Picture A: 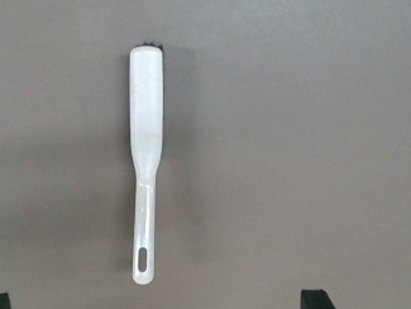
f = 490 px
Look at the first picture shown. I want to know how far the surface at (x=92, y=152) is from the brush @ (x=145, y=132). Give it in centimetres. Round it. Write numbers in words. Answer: Nine centimetres.
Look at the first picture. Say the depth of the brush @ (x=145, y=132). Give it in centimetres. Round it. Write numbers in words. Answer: Fifty-seven centimetres.
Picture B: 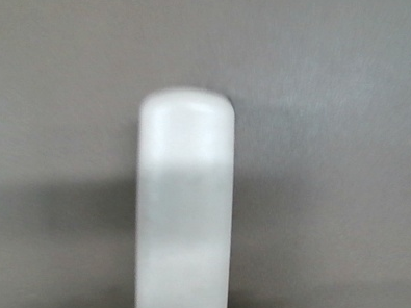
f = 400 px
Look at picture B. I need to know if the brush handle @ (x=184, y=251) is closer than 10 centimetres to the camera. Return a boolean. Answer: False
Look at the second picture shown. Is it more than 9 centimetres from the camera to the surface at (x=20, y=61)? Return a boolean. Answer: True
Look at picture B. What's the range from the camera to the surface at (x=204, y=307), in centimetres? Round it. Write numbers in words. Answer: Sixteen centimetres.
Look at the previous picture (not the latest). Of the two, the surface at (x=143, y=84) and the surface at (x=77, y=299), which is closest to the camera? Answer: The surface at (x=143, y=84).
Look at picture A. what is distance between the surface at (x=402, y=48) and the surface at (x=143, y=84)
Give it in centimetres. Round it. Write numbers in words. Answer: Thirty-two centimetres.
